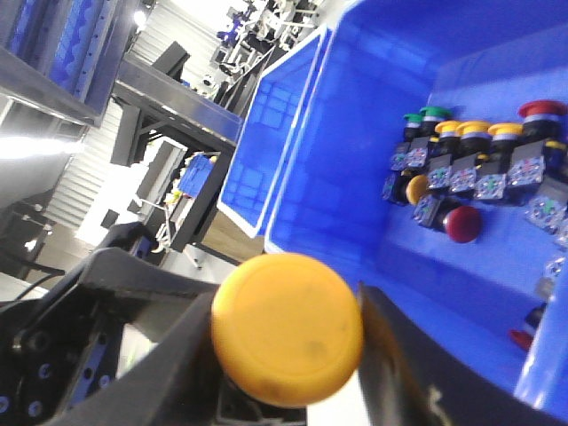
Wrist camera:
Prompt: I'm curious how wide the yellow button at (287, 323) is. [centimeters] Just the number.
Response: 3.5

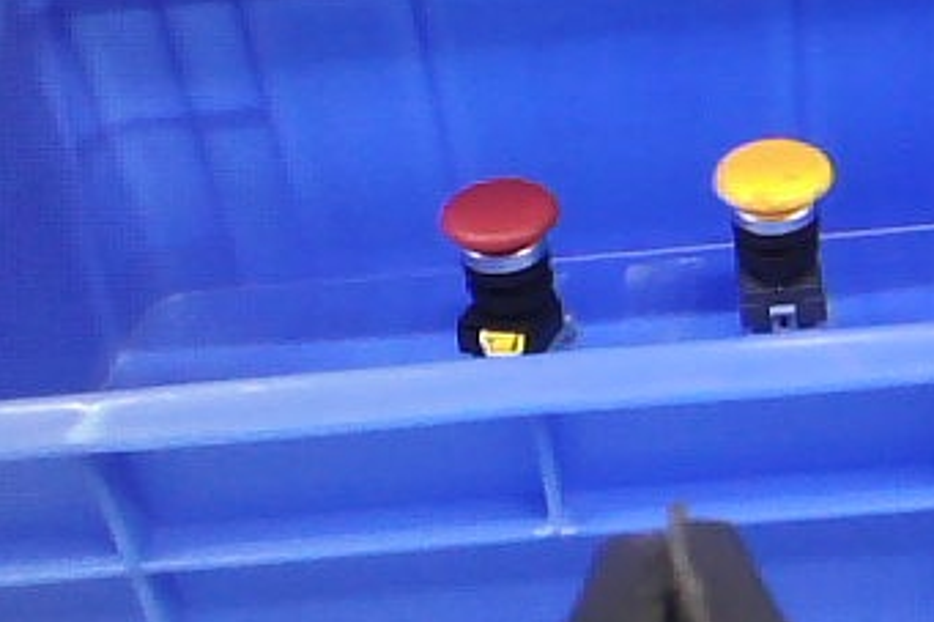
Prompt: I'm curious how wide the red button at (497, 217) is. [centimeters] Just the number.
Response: 3.7

